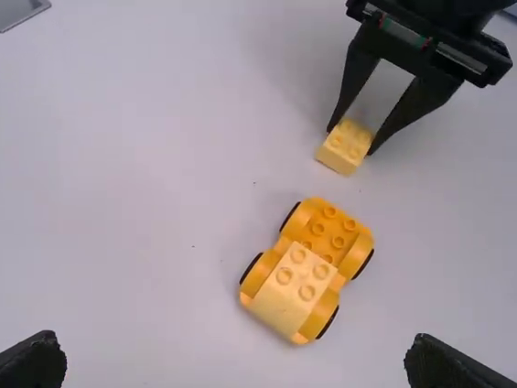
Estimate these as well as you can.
Question: Relative to where the hand is now, is the pale yellow block seen at (290, 285) left or right?
Answer: Right.

Question: How far does the arm still need to advance before the fingertips are even with the pale yellow block seen at (290, 285)?
Answer: 10.3 centimeters.

